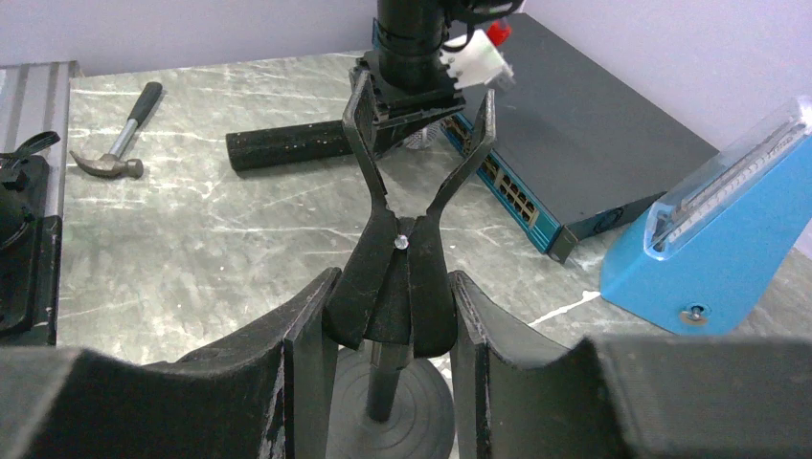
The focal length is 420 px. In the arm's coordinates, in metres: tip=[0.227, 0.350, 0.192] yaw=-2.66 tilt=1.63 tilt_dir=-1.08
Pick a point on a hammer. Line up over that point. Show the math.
Hammer: at (108, 166)
Where the gripper would land: (397, 279)
Offset right in the picture ≈ -0.275 m
Offset up in the picture ≈ 0.227 m
Picture right, in the arm's axes = (cos(yaw), sin(yaw)) = (cos(-2.66), sin(-2.66)) = (-0.886, -0.463)
Picture up, in the arm's axes = (-sin(yaw), cos(yaw)) = (0.463, -0.886)
Move = offset right × picture right + offset up × picture up = -0.275 × (-0.886, -0.463) + 0.227 × (0.463, -0.886) = (0.349, -0.074) m
Goal = tip + move = (0.227, 0.350) + (0.349, -0.074) = (0.576, 0.276) m
Length of the move = √(0.349² + (-0.074)²) = 0.357 m
Lined up already (within 0.02 m)? 0.357 ≥ 0.02, so no
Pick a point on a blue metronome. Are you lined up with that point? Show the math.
Blue metronome: at (691, 262)
Where the gripper would land: (397, 279)
Offset right in the picture ≈ 0.241 m
Offset up in the picture ≈ 0.119 m
Picture right, in the arm's axes = (cos(yaw), sin(yaw)) = (cos(-2.66), sin(-2.66)) = (-0.886, -0.463)
Picture up, in the arm's axes = (-sin(yaw), cos(yaw)) = (0.463, -0.886)
Move = offset right × picture right + offset up × picture up = 0.241 × (-0.886, -0.463) + 0.119 × (0.463, -0.886) = (-0.158, -0.217) m
Goal = tip + move = (0.227, 0.350) + (-0.158, -0.217) = (0.069, 0.133) m
Length of the move = √((-0.158)² + (-0.217)²) = 0.268 m
Lined up (within 0.02 m)? 0.268 ≥ 0.02, so no
